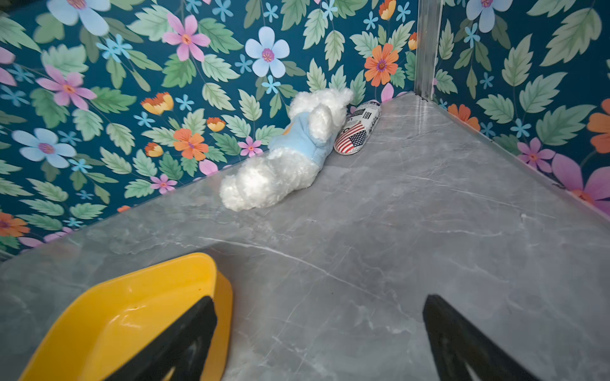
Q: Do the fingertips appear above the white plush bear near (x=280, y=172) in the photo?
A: no
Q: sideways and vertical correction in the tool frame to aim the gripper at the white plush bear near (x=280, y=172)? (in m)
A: left by 0.049; down by 0.033
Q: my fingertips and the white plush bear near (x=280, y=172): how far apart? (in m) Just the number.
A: 0.228
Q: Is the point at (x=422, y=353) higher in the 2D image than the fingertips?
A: no
